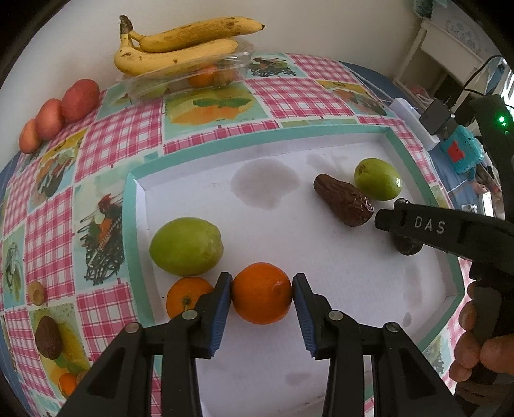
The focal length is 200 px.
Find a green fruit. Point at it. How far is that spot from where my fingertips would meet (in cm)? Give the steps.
Where the fingertips would meet: pixel (259, 276), depth ≈ 13.1 cm
Green fruit: pixel (186, 246), depth ≈ 11.1 cm
Ahead = object depth - fingertip depth = 11.1 - 13.1 = -2.0 cm
Right of the fingertips ≈ -4.4 cm
Down from the fingertips ≈ -2.2 cm
Straight-line distance = sqrt(ahead^2 + right^2 + down^2) = sqrt((-2.0)^2 + (-4.4)^2 + (-2.2)^2) = 5.3 cm
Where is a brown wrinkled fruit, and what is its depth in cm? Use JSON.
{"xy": [347, 201], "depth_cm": 14.3}
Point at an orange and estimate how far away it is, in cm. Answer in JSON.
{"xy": [261, 288], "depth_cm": 10.2}
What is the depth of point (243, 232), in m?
0.152
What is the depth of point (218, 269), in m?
0.140
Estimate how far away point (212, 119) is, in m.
0.190
